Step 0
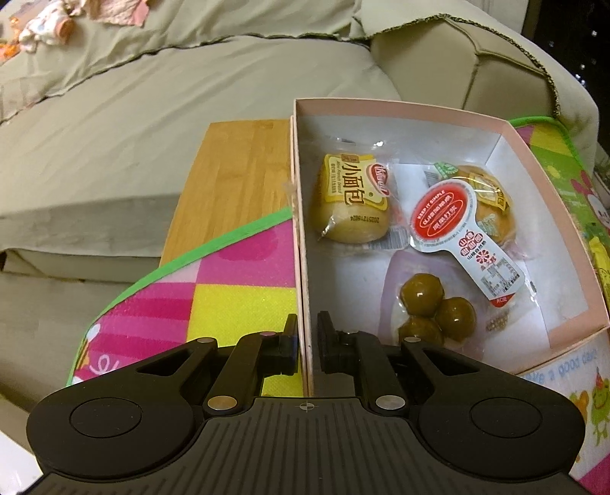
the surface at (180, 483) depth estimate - 33 mm
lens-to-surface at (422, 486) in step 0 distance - 33 mm
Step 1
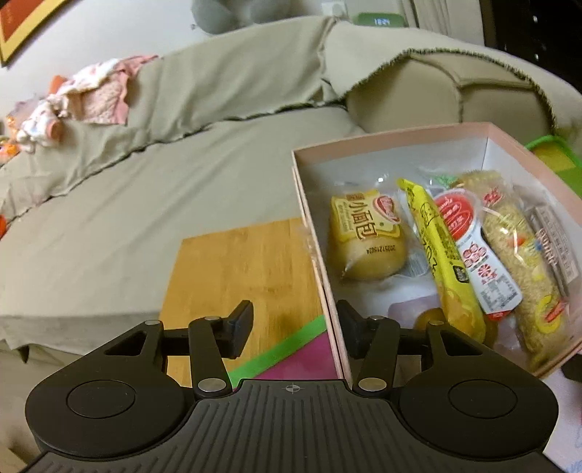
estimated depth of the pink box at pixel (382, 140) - 194 mm
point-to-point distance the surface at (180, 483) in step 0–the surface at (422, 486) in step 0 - 41 mm
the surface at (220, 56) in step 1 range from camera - 532 mm
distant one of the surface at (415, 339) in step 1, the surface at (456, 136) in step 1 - The surface at (456, 136) in step 1
